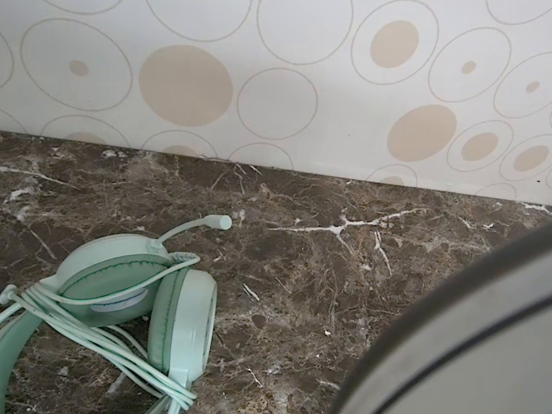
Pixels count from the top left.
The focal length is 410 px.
Give me the range from the camera to point (408, 283). (in centimetres) Reply in plain English.
Answer: It's 56.0 cm away.
So how far away from us is point (263, 331) in this picture, in centimetres? Reply in plain English.
Answer: Its depth is about 46.6 cm.
Which is nearer to the camera, would you say: point (299, 243) or point (196, 386)? Reply in plain English.
Answer: Point (196, 386) is in front.
Please tell me the depth of point (33, 207) as seen from the camera. (in centimetres) Reply in plain English.
Answer: It's about 48.3 cm away.
How much distance separates the camera from point (44, 111), in centimetres? Reply in plain English.
Answer: Close to 52.3 cm.
Distance of point (225, 238) from the lens, in centimetres? Reply in plain English.
Answer: It's about 52.4 cm away.
Estimate, in the real 3D scene, the distance from point (299, 243) to point (408, 283). (in centimetres) Reply in plain English.
Answer: 16.6 cm or so.
